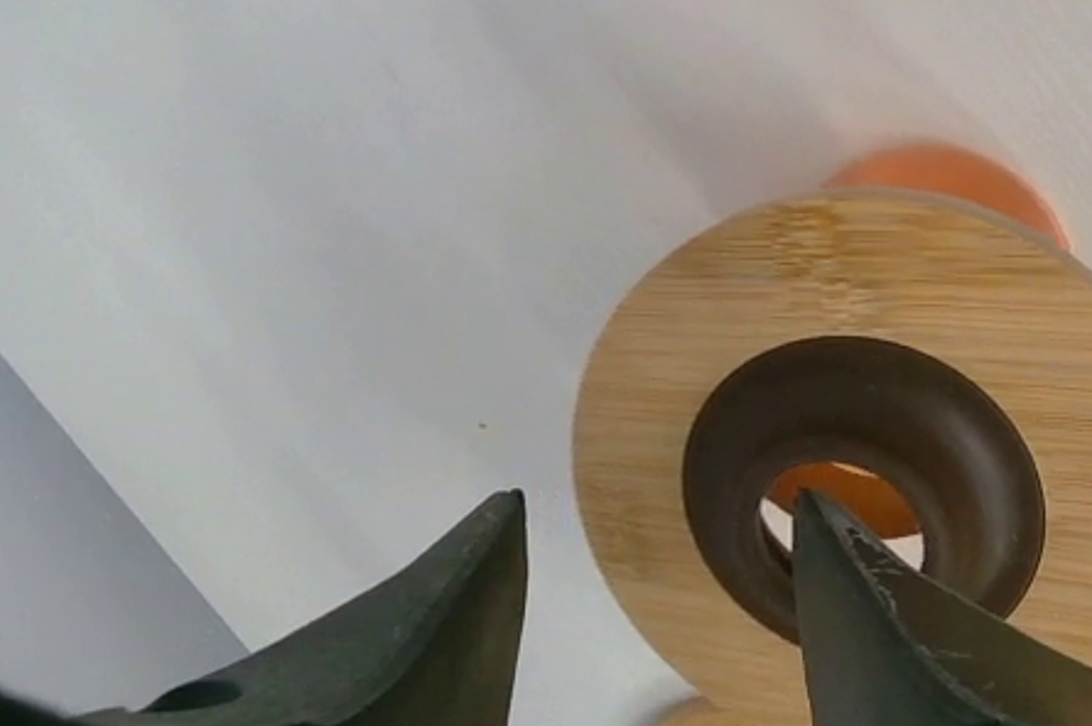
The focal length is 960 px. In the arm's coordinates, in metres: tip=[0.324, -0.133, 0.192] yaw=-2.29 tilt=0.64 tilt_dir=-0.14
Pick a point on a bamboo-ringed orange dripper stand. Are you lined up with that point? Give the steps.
Bamboo-ringed orange dripper stand: pixel (889, 447)
Going straight down, the gripper lands at: (735, 422)
Offset right in the picture ≈ 0.029 m
Offset up in the picture ≈ 0.002 m
Picture right, in the arm's axes = (cos(yaw), sin(yaw)) = (cos(-2.29), sin(-2.29)) = (-0.659, -0.752)
Picture up, in the arm's axes = (-sin(yaw), cos(yaw)) = (0.752, -0.659)
Move = offset right × picture right + offset up × picture up = 0.029 × (-0.659, -0.752) + 0.002 × (0.752, -0.659) = (-0.018, -0.023) m
New position = tip + move = (0.324, -0.133) + (-0.018, -0.023) = (0.306, -0.156) m
Distance to move = √((-0.018)² + (-0.023)²) = 0.029 m
Lined up (within 0.02 m)? 0.029 ≥ 0.02, so no
